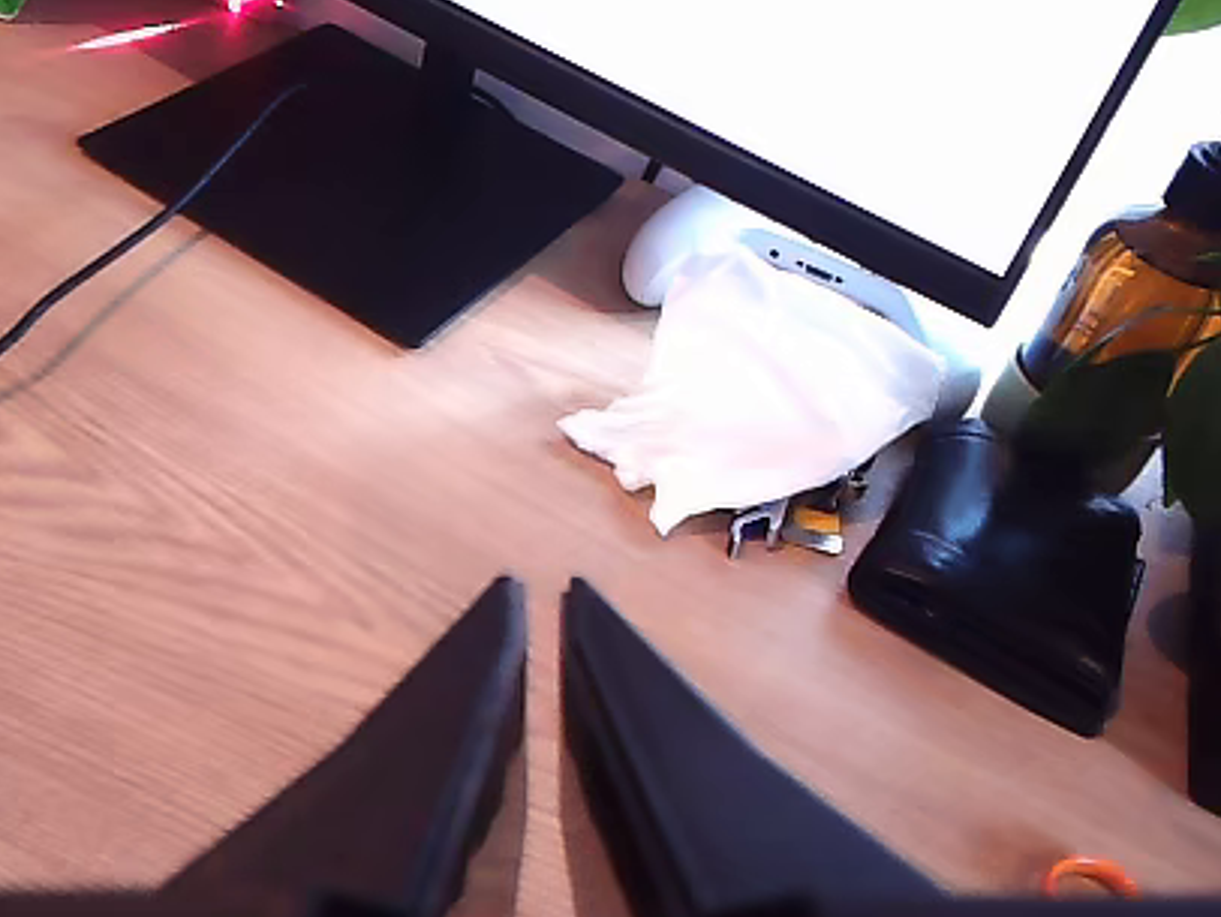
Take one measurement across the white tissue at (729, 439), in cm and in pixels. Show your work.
Actual span: about 11.1 cm
Edges: (658, 530), (842, 296)
Span in pixels = sqrt((842 - 658)^2 + (530 - 296)^2) = 298 px
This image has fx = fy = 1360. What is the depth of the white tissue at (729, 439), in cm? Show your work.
Distance from the camera = focal length * actual span / span in pixels = 1360 * 11.1 / 298 = 50.7 cm
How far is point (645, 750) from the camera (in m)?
0.10
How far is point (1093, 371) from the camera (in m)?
0.52
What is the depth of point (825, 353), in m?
0.51
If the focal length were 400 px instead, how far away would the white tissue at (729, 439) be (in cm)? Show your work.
Distance from the camera = focal length * actual span / span in pixels = 400 * 11.1 / 298 = 14.9 cm
